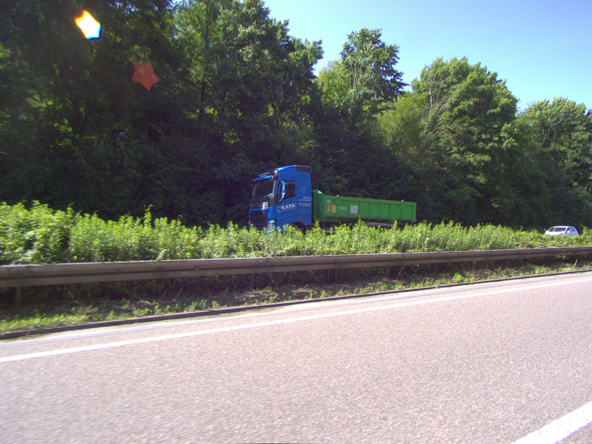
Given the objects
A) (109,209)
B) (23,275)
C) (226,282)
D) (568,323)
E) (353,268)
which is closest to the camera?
(23,275)

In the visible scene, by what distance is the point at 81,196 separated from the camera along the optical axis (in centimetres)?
2003

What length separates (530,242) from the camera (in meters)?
13.9

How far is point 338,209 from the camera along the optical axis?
60.2 feet

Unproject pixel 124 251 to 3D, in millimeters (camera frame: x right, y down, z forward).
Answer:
(-3095, 503, 6407)

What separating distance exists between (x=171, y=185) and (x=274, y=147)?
8.63 m

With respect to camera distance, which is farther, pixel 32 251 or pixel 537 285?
pixel 537 285

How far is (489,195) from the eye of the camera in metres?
42.5

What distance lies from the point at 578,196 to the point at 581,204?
1.15 metres

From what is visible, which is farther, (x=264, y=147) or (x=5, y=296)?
(x=264, y=147)

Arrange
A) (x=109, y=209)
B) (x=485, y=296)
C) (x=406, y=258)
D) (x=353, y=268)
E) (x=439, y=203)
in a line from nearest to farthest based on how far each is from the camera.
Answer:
(x=485, y=296), (x=353, y=268), (x=406, y=258), (x=109, y=209), (x=439, y=203)

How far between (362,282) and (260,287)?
2579mm

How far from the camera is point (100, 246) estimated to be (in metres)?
6.23

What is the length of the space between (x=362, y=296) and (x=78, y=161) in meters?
20.9

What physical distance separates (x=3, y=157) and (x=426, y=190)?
34.8m

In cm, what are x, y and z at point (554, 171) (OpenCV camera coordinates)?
(3784, -708, 5568)

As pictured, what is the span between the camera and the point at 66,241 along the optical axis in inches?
247

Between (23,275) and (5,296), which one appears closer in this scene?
(23,275)

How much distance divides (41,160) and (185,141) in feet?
26.7

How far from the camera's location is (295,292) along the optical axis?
24.4 feet

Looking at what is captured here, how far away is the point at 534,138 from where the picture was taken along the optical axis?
192 ft

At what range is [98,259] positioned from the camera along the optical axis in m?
6.02

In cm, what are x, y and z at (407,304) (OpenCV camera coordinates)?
(213, 151, 707)
